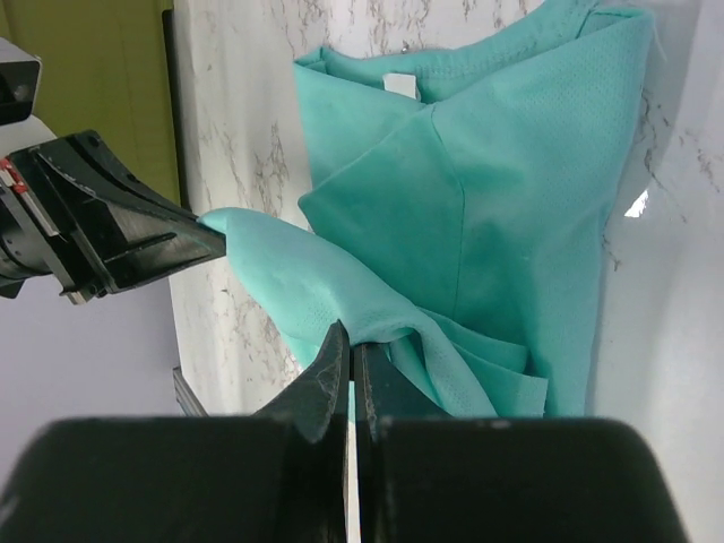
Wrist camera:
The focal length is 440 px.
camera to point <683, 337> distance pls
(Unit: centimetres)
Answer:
about 15.6 centimetres
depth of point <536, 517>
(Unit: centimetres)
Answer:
about 2.9 centimetres
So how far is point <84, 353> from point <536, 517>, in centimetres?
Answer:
about 93.3 centimetres
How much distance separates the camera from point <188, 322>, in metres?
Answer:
about 0.725 metres
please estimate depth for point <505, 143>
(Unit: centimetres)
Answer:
about 18.2 centimetres
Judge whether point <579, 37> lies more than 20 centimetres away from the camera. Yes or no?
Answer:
no
